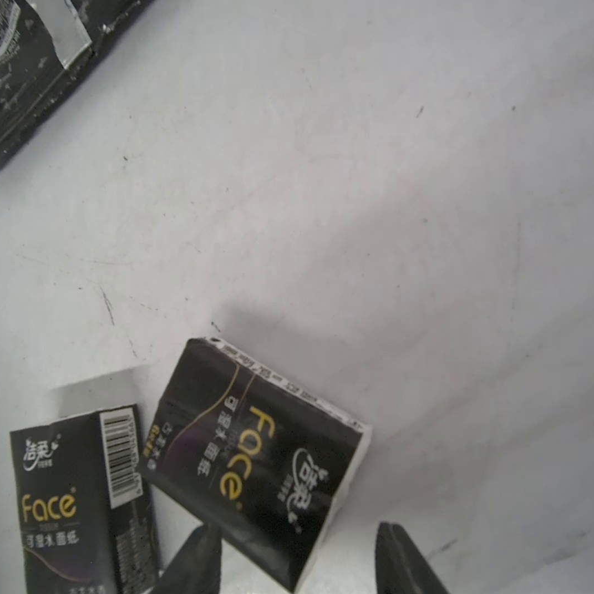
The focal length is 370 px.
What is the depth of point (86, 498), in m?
0.126
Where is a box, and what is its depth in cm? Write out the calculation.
Pixel: (85, 509)
Opposite edges: (19, 520), (151, 504)
Apparent size = sqrt((151 - 19)^2 + (520 - 504)^2) = 133 px
True size ≈ 4.7 cm
Distance = focal length * true size / apparent size = 370 * 4.7 / 133 = 13.1 cm
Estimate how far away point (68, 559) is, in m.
0.128
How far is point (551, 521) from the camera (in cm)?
10.2
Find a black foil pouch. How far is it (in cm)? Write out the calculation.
Pixel: (251, 451)
Opposite edges: (158, 408), (335, 512)
Apparent size = sqrt((335 - 158)^2 + (512 - 408)^2) = 205 px
True size ≈ 6.2 cm
Distance = focal length * true size / apparent size = 370 * 6.2 / 205 = 11.2 cm
